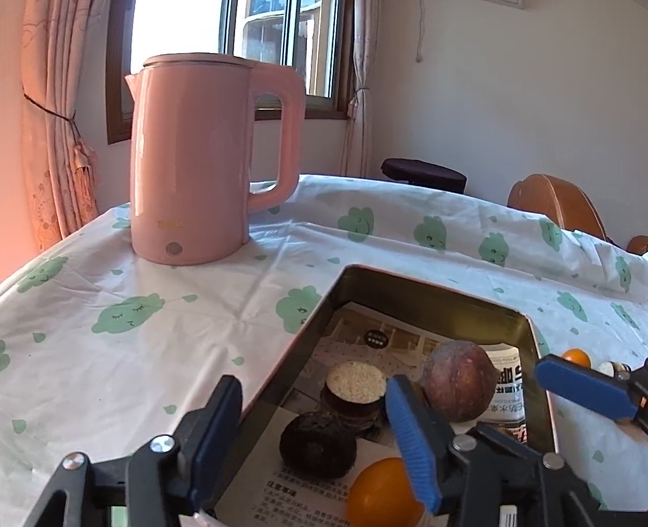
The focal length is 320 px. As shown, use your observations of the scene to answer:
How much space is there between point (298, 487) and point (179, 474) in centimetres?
9.1

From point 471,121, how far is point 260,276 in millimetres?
2433

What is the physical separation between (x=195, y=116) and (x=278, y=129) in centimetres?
141.8

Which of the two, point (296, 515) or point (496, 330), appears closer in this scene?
point (296, 515)

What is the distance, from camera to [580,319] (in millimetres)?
287

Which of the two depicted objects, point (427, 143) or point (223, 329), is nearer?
point (223, 329)

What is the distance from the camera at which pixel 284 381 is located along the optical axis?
0.162m

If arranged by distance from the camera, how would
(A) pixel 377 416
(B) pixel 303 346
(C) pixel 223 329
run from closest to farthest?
(A) pixel 377 416 < (B) pixel 303 346 < (C) pixel 223 329

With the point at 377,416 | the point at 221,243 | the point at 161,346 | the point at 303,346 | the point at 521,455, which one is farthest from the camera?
the point at 221,243

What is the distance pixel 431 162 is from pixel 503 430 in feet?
8.188

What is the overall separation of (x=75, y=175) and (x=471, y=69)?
99.71 inches

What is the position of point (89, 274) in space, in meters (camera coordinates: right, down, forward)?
(-0.232, 0.003, 0.254)

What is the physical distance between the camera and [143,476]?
2.07 inches

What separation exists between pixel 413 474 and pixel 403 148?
2610 mm

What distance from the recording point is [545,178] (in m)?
1.294

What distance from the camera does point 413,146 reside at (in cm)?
236.4

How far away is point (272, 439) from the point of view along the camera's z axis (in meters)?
0.149

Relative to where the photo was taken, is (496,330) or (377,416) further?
(496,330)

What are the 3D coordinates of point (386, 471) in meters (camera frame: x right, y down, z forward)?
(0.027, 0.086, 0.111)

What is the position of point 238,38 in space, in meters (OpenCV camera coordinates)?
(-0.389, -1.097, 1.208)

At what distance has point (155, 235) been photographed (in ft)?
0.955

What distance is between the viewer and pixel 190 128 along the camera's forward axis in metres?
0.261

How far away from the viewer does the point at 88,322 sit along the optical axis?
0.682ft
